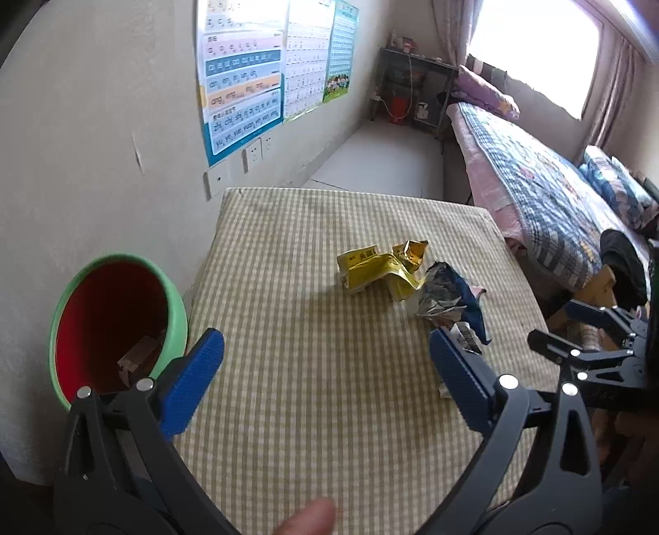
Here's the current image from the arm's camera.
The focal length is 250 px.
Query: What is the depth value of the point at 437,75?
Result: 179.7 cm
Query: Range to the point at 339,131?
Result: 149.6 cm
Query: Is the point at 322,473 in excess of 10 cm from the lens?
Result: Yes
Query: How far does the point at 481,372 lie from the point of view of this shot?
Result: 7.0 cm
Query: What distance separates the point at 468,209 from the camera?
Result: 48.1 cm
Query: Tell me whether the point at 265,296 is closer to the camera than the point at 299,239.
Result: Yes
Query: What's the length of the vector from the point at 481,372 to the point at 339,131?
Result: 166.5 cm
